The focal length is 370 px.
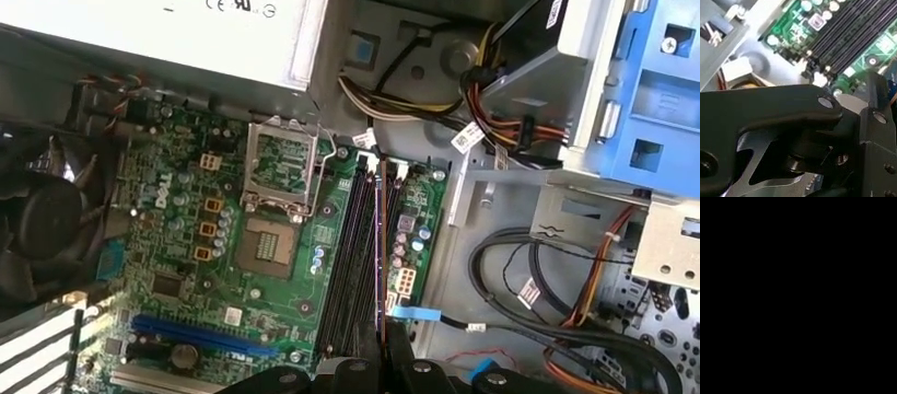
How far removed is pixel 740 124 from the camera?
0.289 ft

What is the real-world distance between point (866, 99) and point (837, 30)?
0.171m

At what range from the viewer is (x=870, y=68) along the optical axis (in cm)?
31.4

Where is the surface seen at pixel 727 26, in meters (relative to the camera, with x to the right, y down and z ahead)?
(-0.053, -0.055, 0.298)

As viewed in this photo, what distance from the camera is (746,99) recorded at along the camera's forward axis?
0.097m

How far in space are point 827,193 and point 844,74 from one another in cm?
24.2

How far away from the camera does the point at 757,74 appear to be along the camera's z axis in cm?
34.1

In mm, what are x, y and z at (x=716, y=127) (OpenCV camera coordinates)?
(-17, 6, 84)

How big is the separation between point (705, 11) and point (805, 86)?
0.658 ft

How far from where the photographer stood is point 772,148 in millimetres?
105

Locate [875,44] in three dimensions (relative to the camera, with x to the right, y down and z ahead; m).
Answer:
(0.064, -0.046, 0.303)

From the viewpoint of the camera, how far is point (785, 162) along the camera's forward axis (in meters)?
0.109

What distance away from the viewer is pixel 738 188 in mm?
95

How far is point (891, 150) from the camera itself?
0.104m

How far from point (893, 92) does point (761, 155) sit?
63 mm

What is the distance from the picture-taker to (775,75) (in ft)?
1.113

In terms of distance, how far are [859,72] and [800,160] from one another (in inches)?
8.57

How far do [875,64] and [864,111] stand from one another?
0.644 ft
